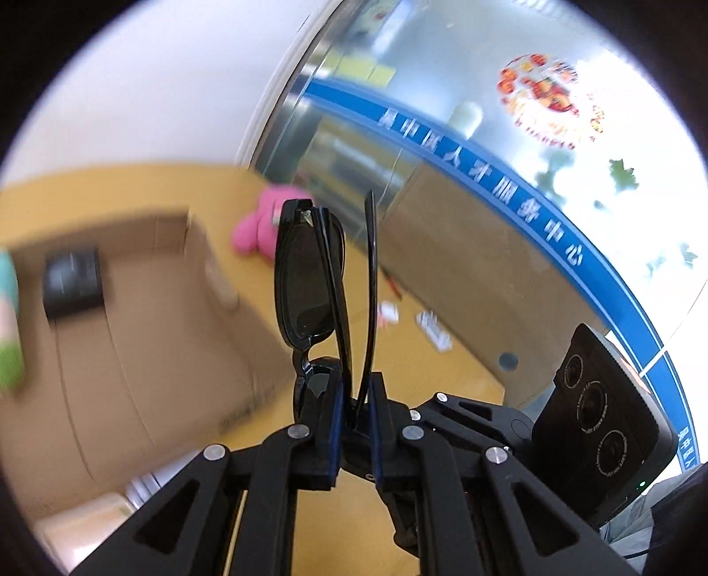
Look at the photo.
**What's the distance from my viewpoint to point <498, 416> (cm)? Round it. Don't use digits.**
fifteen centimetres

**what is distance between point <364, 461> and the open brown cardboard box located at <133, 310>
Measure in cm. Round it. Don't use digits.**
thirty-seven centimetres

**Depth check: which is nearer the camera, the black plastic folded sunglasses or point <230, 429>?**
the black plastic folded sunglasses

**Work out how far point <577, 393> is from the camera's viewpoint. Measure in cm. Round it. Don't use digits.**
ten centimetres

